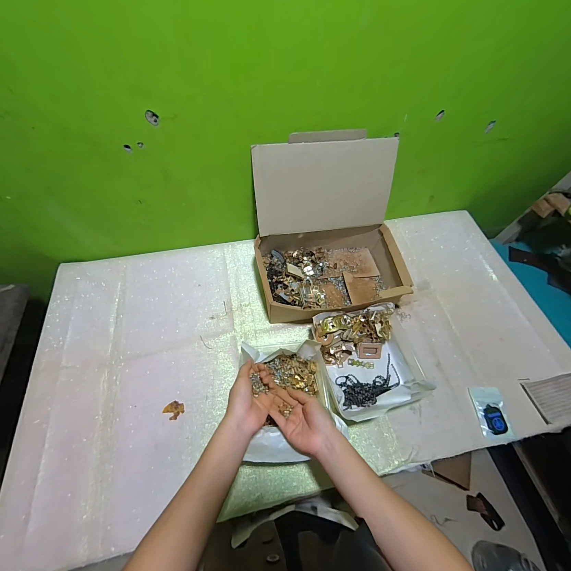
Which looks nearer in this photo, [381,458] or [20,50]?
[20,50]

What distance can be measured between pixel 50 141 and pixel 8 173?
0.358 feet

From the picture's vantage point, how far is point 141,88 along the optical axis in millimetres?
390

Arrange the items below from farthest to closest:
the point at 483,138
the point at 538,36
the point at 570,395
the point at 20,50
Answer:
the point at 483,138 → the point at 570,395 → the point at 538,36 → the point at 20,50

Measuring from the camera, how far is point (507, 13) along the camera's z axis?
1.331 feet

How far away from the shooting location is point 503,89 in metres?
0.52

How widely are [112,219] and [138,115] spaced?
261 millimetres

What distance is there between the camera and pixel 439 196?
76.5cm

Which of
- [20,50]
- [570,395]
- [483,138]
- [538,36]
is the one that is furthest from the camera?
[483,138]

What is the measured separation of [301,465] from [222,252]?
528 millimetres

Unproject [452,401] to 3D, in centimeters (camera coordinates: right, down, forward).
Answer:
(35.5, 24.6, 53.3)

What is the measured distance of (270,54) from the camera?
15.57 inches

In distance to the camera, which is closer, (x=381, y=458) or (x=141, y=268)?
(x=381, y=458)

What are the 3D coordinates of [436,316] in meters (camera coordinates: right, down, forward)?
(0.379, 0.079, 0.630)

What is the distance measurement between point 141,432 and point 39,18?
0.64 metres

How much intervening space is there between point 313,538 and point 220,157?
622 mm

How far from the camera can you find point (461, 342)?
60.8 centimetres

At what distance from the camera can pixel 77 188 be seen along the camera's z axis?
0.49 meters

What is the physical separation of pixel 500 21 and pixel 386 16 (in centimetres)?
21.1

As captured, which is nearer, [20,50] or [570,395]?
[20,50]

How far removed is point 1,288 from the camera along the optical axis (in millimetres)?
610

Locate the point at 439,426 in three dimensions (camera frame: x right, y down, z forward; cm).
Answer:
(31.7, 29.0, 51.5)

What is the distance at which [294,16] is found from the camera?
1.203 ft
